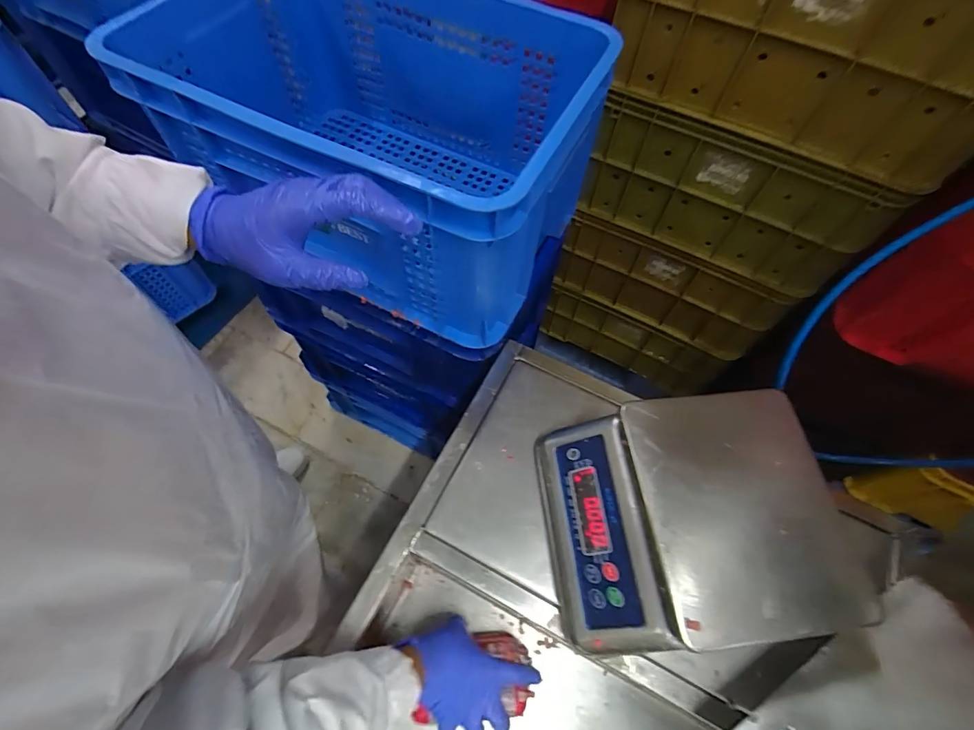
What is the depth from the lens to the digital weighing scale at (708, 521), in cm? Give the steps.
Edge pixels: (552, 577), (871, 579)
Physical size parallel to the image plane: about 32.7 cm
Apparent size = sqrt((871 - 552)^2 + (579 - 577)^2) = 319 px
Focal length: about 450 px
Distance from the camera = focal length * physical size / apparent size = 450 * 32.7 / 319 = 46.1 cm
